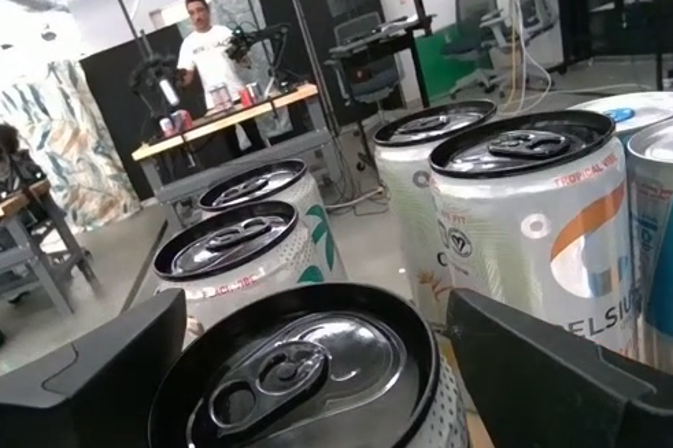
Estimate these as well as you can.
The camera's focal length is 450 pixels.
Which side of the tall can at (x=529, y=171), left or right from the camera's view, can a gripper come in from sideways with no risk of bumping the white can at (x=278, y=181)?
right
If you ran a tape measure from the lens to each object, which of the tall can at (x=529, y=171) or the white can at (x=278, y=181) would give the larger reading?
the white can
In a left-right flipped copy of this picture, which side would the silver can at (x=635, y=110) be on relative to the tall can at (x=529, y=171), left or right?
left
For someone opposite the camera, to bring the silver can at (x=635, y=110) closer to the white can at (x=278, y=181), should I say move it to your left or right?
right
